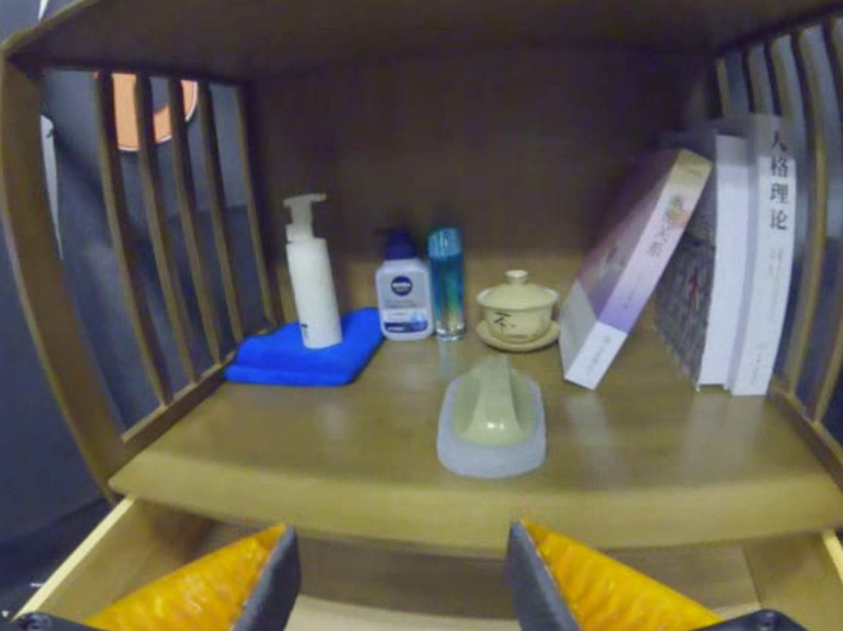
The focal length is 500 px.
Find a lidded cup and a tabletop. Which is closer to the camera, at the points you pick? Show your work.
Lidded cup: pixel (516, 309), depth: about 45.9 cm
Tabletop: pixel (678, 469), depth: about 28.1 cm
Comparison: 28.1 < 45.9
Answer: tabletop
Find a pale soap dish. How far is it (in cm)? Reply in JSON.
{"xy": [492, 421], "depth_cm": 30.5}
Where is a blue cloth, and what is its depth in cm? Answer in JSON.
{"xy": [307, 360], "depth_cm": 46.8}
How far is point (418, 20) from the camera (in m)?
0.315
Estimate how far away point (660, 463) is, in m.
0.290
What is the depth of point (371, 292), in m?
0.574
